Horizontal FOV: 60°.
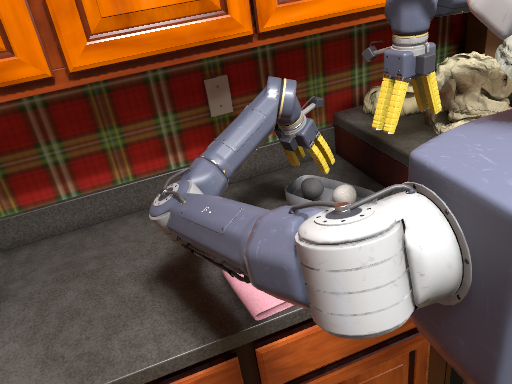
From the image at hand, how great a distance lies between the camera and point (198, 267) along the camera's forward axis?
3.612ft

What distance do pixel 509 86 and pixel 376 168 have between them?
1.317ft

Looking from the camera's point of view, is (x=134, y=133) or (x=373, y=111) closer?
(x=134, y=133)

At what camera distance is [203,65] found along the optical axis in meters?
1.284

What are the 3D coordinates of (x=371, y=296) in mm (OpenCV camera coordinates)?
(109, 99, 421)

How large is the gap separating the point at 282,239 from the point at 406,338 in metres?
0.792

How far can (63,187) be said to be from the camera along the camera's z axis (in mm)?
1289

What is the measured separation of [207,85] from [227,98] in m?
0.074

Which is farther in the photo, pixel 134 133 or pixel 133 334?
pixel 134 133

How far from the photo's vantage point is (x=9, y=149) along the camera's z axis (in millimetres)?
1196

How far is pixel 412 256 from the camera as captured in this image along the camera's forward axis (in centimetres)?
42.9

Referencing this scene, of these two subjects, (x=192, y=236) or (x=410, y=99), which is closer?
(x=192, y=236)

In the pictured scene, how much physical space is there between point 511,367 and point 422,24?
59.5 centimetres

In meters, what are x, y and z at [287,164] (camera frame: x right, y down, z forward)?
(0.106, -0.093, 1.503)

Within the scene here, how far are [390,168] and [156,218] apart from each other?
2.404ft

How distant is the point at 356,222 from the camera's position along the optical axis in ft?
1.413

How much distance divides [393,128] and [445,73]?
1.594 feet

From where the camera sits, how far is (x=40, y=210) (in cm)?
127.4

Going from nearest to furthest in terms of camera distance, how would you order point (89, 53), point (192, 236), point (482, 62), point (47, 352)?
point (192, 236)
point (89, 53)
point (47, 352)
point (482, 62)

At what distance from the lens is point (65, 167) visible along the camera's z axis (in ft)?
4.159

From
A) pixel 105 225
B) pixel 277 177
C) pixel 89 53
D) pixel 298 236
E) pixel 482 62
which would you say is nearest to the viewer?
pixel 298 236

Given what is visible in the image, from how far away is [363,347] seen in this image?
1.071 meters

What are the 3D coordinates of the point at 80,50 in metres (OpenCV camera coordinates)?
(-0.330, -0.266, 0.840)
